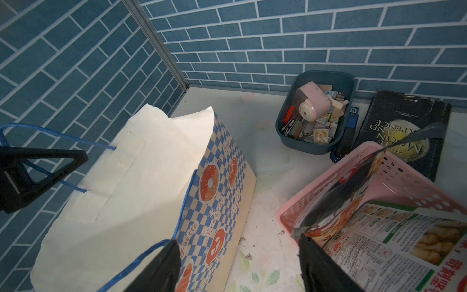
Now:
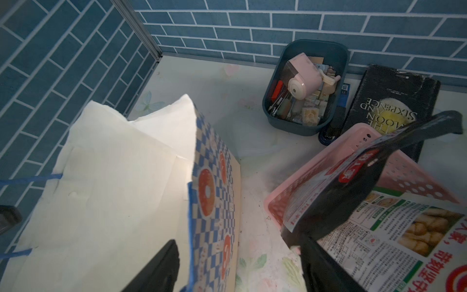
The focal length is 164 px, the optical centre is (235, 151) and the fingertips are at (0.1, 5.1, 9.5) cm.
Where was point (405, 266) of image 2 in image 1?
[417, 275]
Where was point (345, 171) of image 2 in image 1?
[345, 174]
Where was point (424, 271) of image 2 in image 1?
[436, 279]
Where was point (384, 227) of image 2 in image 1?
[397, 239]
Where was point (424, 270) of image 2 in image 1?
[436, 278]
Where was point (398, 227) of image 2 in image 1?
[410, 239]
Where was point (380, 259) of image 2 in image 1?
[392, 270]
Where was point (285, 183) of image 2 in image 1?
[297, 196]
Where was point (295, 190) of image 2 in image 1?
[307, 204]
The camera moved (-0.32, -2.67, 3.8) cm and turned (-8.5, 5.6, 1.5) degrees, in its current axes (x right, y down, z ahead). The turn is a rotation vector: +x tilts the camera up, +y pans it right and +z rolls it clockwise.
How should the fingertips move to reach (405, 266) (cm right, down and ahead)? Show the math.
Same point in image 1: (417, 275)
Lens distortion: small
Without the rotation = (417, 275) rotated by (8.5, -5.6, -1.5) degrees = (374, 228)
Disparity in y = 228 − 266 = -38 px
Pixels from centre = 228 − 151 = 77 px
Depth = (focal length × move down − pixels from centre × move ahead) / disparity = (164 × (-2.67) − 77 × 3.8) / (-38) = (-437.88 − 292.6) / (-38) = -730.48 / (-38) = 19.2 cm
Right of the camera ≈ 19.9 cm
Down from the camera ≈ 12.6 cm
Offset = (right, down, depth) − fingertips = (19.9, 12.6, 19.2) − (0.1, 5.1, 9.5) = (19.8, 7.5, 9.7) cm
Would closing now pinch that exact spot? no
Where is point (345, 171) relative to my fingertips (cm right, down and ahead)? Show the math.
Same point in image 1: (345, 174)
Lens distortion: small
Without the rotation = (345, 174) rotated by (8.5, -5.6, -1.5) degrees = (323, 146)
Disparity in y = 146 − 171 = -25 px
Pixels from centre = 146 − 151 = -5 px
Depth = (focal length × move down − pixels from centre × move ahead) / disparity = (164 × (-2.67) − (-5) × 3.8) / (-25) = (-437.88 − (-19)) / (-25) = -418.88 / (-25) = 16.8 cm
Right of the camera ≈ 11.3 cm
Down from the camera ≈ 1.9 cm
Offset = (right, down, depth) − fingertips = (11.3, 1.9, 16.8) − (0.1, 5.1, 9.5) = (11.2, -3.2, 7.3) cm
Would closing now pinch that exact spot? no
